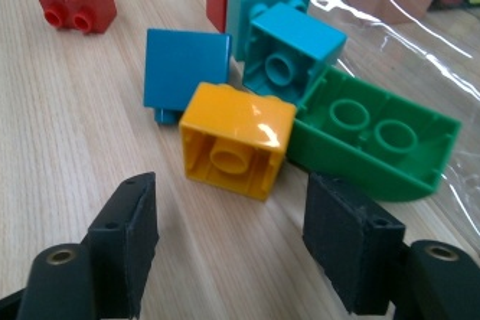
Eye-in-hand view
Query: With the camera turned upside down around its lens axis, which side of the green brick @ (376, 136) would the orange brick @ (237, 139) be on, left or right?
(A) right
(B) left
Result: A
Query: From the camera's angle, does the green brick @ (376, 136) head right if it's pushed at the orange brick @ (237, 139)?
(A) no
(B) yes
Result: A
